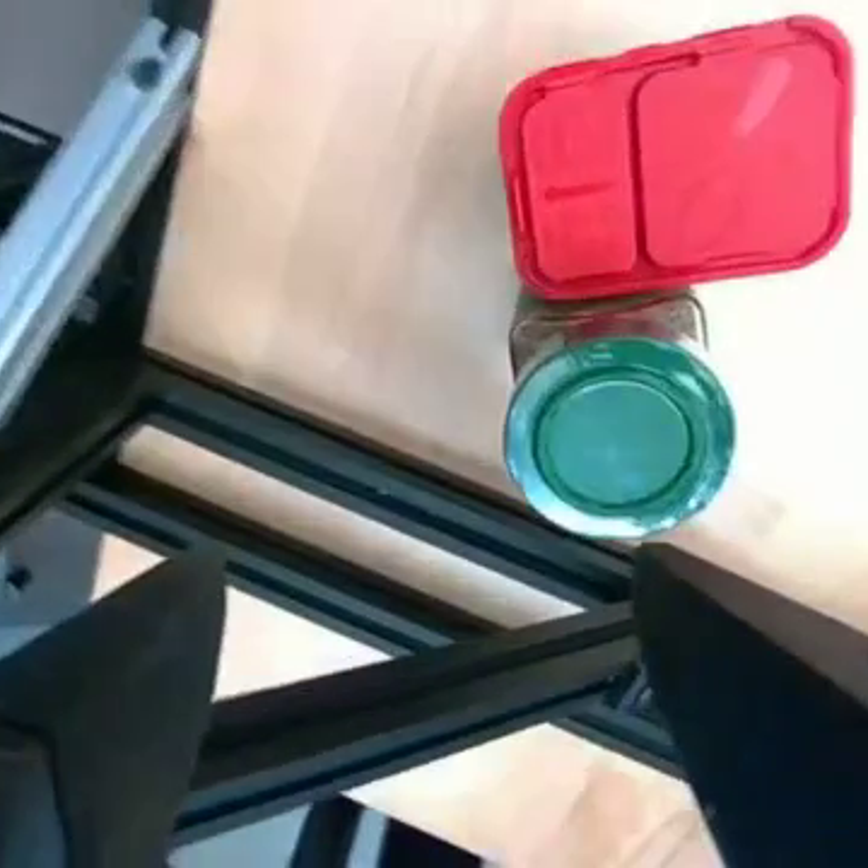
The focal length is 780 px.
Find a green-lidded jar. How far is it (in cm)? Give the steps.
Location: (618, 440)
Endpoints: (507, 415), (731, 415)
Apparent span = 731 − 507 = 224 px
True span ≈ 4.1 cm
Distance from the camera = focal length × true span ÷ apparent span = 780 × 4.1 ÷ 224 = 14.3 cm
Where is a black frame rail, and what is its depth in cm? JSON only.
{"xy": [302, 471], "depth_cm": 27.7}
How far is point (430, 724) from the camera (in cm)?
18.5
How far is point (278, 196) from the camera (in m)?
0.257
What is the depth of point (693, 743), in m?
0.089
